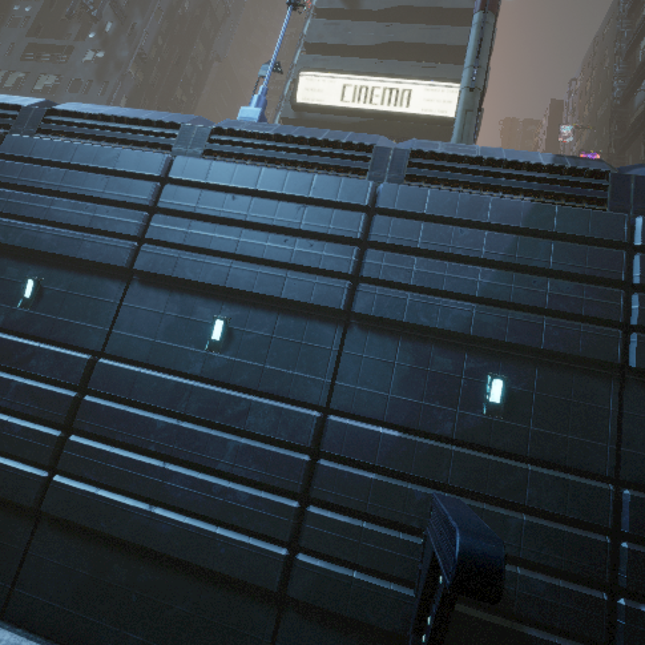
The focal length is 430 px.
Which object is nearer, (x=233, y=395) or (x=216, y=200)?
(x=233, y=395)

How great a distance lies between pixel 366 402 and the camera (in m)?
9.75

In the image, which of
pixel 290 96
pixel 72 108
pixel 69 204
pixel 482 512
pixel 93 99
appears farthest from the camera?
pixel 93 99

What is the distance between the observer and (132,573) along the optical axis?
967cm

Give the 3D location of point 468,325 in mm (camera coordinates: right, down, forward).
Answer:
(3308, 23, 9597)

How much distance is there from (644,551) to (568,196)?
25.6ft

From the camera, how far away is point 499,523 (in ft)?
28.3

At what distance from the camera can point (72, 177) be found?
40.4 feet

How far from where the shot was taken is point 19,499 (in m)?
10.2

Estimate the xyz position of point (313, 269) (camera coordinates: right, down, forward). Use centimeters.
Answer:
(-22, -136, 1054)

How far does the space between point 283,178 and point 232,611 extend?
395 inches

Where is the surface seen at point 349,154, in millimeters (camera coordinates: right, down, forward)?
(756, -4746, 11659)

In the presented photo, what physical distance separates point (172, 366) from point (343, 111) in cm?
2028

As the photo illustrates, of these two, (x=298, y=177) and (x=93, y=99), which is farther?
(x=93, y=99)

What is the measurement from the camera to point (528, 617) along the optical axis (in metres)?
8.20

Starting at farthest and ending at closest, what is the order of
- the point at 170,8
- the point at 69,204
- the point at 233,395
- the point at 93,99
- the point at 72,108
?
the point at 170,8
the point at 93,99
the point at 72,108
the point at 69,204
the point at 233,395

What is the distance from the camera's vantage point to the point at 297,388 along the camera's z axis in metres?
10.1

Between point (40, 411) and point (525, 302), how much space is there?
1185 cm

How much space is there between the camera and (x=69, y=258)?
11707 millimetres

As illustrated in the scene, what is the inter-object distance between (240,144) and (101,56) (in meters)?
30.2

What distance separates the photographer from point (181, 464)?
396 inches

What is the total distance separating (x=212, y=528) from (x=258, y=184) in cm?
839

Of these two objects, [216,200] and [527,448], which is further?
[216,200]
